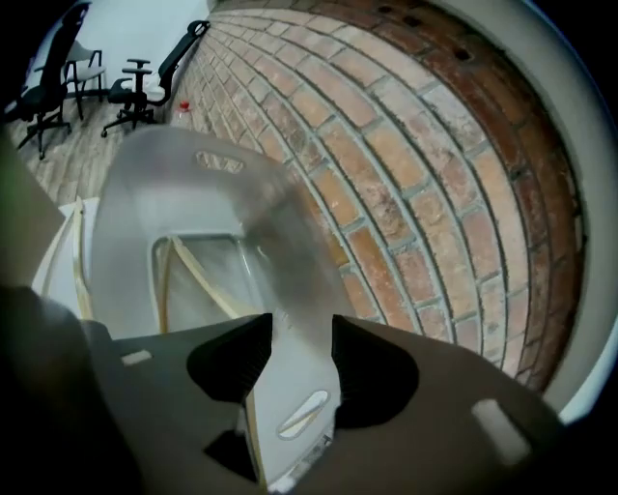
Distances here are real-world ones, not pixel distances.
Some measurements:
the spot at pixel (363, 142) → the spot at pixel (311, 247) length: 21.4 centimetres.
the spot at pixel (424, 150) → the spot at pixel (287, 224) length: 27.9 centimetres.
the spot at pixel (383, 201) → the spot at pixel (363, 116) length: 14.4 centimetres.
